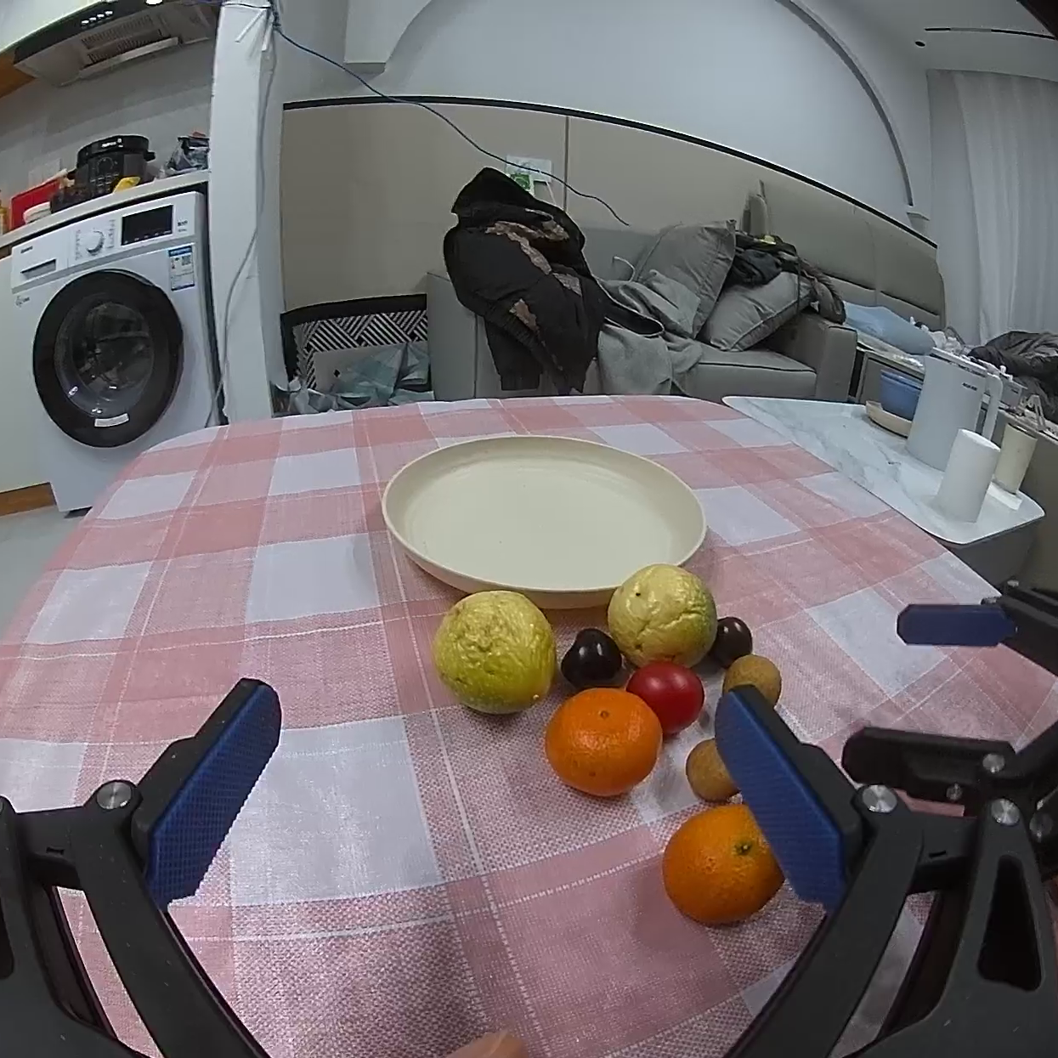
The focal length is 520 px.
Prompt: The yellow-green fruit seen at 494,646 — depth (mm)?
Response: The yellow-green fruit seen at 494,646 sits about 185 mm away.

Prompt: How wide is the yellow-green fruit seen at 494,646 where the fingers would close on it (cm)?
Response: Approximately 4.6 cm.

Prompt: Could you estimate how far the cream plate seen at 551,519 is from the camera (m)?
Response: It's roughly 0.340 m from the lens.

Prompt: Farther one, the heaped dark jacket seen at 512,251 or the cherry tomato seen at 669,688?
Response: Farther: the heaped dark jacket

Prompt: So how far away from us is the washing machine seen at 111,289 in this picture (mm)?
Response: Maybe 933 mm.

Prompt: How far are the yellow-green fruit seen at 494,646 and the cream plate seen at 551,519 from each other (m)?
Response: Just about 0.166 m.

